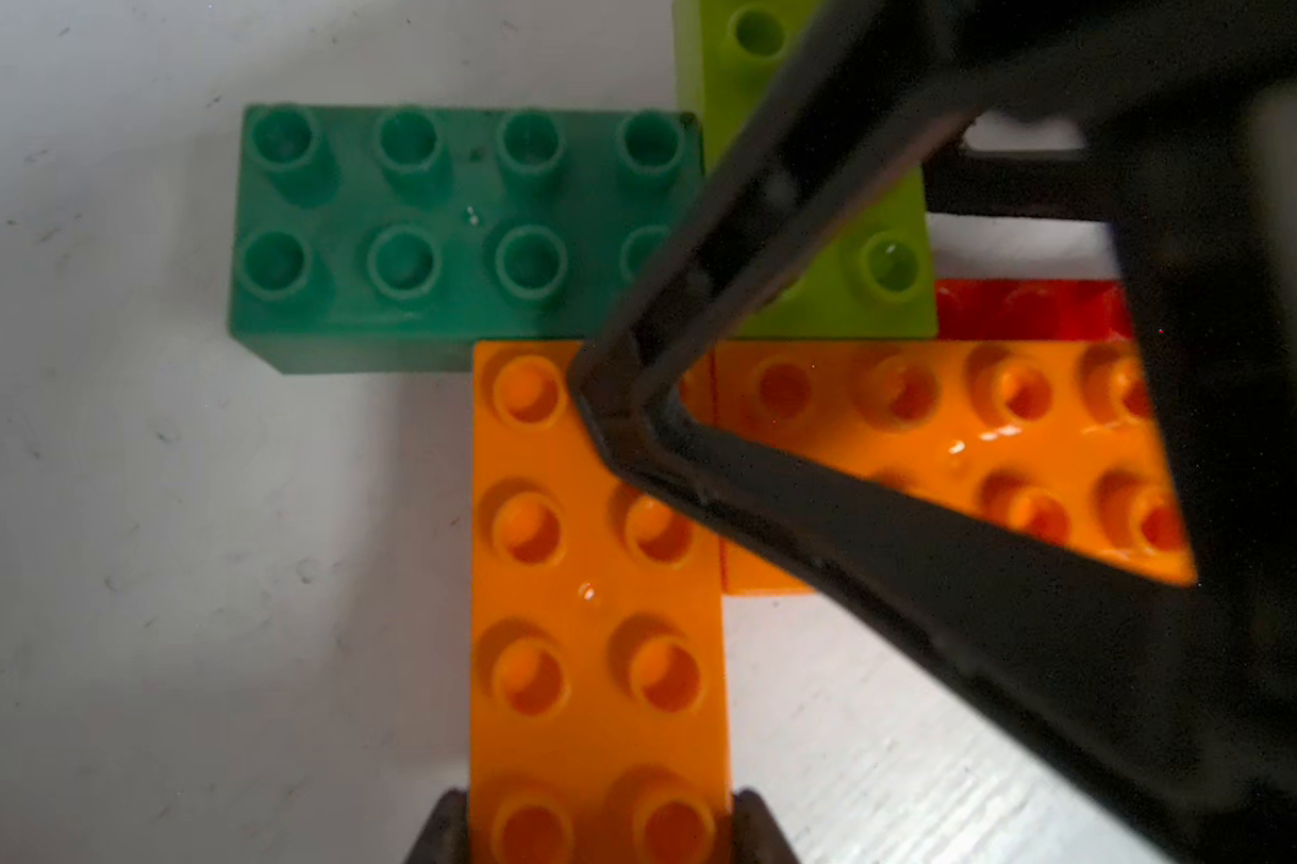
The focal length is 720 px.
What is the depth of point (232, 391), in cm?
12.9
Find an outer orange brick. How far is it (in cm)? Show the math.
Location: (597, 796)
Endpoints: (472, 622), (720, 622)
Size in pixels = 720 - 472 = 248 px
Real size ≈ 3.1 cm
Distance = focal length × real size / size in pixels = 720 × 3.1 / 248 = 9.0 cm
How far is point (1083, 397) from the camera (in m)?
0.10
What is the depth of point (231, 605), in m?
0.12
